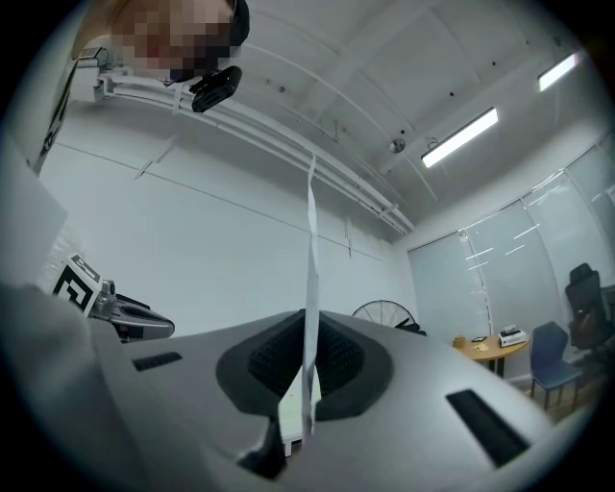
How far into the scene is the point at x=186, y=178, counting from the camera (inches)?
41.5 in

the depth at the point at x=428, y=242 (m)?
2.110 m

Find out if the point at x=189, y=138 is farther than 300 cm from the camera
nope

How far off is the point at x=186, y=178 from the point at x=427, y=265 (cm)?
344.5 cm

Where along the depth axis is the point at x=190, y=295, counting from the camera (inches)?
32.3 in

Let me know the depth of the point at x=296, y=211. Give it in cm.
166.5 cm

